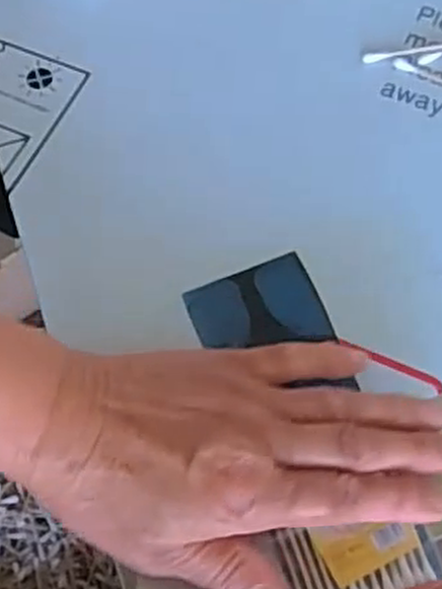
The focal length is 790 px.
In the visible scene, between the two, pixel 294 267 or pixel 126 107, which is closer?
pixel 294 267

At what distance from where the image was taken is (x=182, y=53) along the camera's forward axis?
43.9 centimetres

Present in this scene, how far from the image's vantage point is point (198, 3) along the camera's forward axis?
0.450 meters

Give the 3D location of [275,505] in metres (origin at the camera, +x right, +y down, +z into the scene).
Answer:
(0.020, 0.078, 0.286)

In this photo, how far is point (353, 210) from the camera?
39.7cm

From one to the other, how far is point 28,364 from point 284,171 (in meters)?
0.182

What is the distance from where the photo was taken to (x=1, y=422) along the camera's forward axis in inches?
10.94

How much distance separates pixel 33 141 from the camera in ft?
1.369

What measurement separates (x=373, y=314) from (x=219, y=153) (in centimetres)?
12.0

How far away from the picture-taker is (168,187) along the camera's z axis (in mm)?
410

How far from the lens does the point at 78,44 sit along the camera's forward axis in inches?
17.34

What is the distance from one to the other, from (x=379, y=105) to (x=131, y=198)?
14.0cm

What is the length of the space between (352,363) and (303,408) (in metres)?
0.038

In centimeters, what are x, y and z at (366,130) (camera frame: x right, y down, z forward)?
(7.7, -8.6, 41.2)

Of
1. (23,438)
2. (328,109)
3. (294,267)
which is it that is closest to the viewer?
(23,438)

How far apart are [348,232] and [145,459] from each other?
16.6 centimetres

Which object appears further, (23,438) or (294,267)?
(294,267)

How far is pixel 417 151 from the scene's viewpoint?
0.405 metres

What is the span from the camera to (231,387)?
1.018 feet

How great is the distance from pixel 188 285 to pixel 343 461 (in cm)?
12.5

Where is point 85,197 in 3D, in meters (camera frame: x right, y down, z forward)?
(-0.069, -0.049, 0.407)

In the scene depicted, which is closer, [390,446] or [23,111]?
[390,446]

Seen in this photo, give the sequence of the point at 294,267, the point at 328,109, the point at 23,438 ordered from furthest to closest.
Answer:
1. the point at 328,109
2. the point at 294,267
3. the point at 23,438
